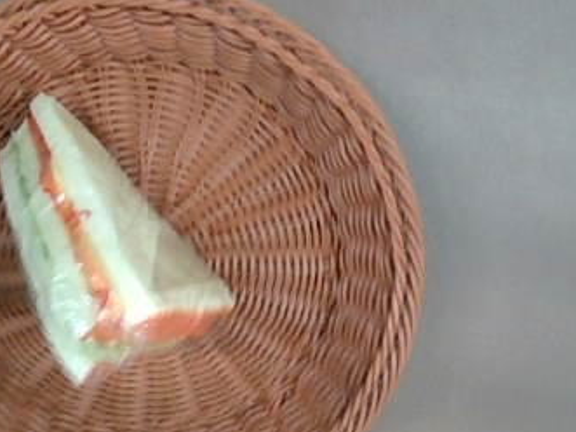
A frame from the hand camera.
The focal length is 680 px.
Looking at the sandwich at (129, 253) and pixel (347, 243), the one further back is pixel (347, 243).
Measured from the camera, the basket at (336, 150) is 351mm away.
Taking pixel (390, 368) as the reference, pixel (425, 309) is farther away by 58mm.
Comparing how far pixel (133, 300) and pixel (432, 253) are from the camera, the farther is pixel (432, 253).
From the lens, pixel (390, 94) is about 385mm away.
